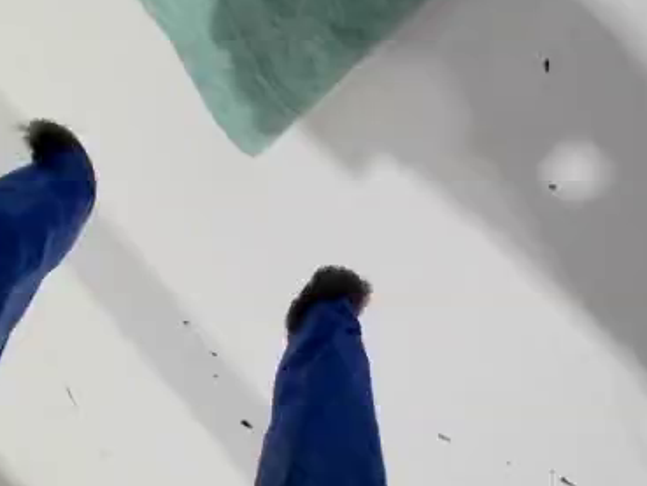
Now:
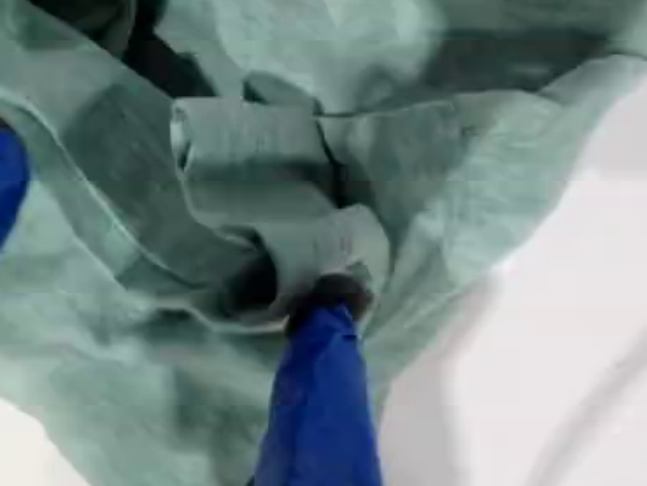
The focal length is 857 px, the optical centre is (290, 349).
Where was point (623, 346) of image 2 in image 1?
out of view
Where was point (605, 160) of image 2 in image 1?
out of view
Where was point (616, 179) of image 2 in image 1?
out of view
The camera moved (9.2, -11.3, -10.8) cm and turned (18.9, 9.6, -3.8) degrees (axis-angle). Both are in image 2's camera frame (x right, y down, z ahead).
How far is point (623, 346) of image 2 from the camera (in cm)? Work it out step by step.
In image 1: out of view, so can't triangulate
Depth by eye ≈ 20.1 cm
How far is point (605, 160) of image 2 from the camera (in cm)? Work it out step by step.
In image 1: out of view, so can't triangulate
Depth by eye ≈ 19.1 cm
